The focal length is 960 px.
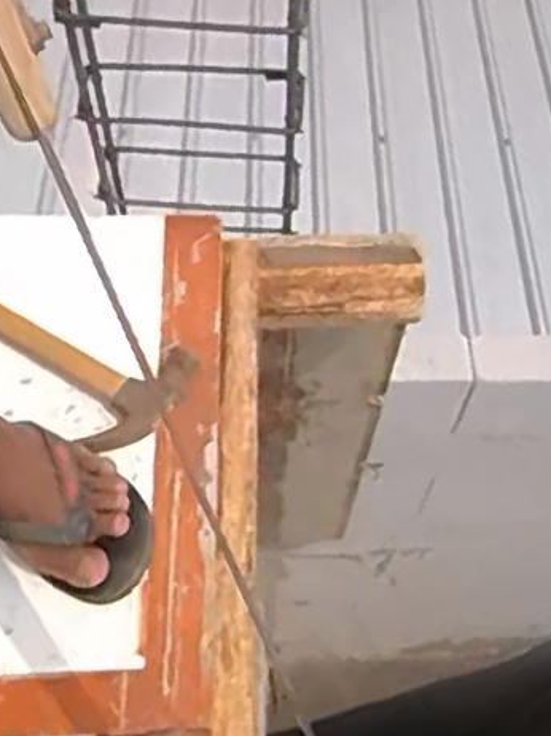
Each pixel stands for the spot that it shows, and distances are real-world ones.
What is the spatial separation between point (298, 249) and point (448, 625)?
1.850 meters

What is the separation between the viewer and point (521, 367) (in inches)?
51.36

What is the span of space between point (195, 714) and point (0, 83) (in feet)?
1.791

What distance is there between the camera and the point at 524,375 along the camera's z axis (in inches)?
51.60

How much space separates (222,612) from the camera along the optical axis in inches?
31.50

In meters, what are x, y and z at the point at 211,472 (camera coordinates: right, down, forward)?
(-0.055, 0.089, 0.848)

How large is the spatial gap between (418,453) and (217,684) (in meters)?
0.780

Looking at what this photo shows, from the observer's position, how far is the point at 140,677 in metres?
0.765

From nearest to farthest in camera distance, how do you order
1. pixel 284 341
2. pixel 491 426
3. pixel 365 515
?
pixel 284 341 < pixel 491 426 < pixel 365 515

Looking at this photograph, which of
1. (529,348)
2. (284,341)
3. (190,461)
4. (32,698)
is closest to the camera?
(32,698)

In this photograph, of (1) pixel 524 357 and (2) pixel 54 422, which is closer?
(2) pixel 54 422

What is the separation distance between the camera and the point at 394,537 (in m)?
1.967

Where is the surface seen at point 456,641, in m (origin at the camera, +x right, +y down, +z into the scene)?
(0.501, 0.749, 2.689)

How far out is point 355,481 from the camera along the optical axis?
1.560 m

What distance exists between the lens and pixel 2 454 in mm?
794

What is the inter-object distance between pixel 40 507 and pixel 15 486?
0.087ft

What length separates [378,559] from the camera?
2.046 meters

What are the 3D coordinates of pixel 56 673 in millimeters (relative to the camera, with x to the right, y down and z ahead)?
(-166, 231, 766)

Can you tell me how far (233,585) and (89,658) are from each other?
12.3 cm

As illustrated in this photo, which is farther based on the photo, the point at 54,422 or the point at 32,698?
the point at 54,422

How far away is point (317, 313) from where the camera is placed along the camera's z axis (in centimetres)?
100.7

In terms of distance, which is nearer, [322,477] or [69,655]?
[69,655]

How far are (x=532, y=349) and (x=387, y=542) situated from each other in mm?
806
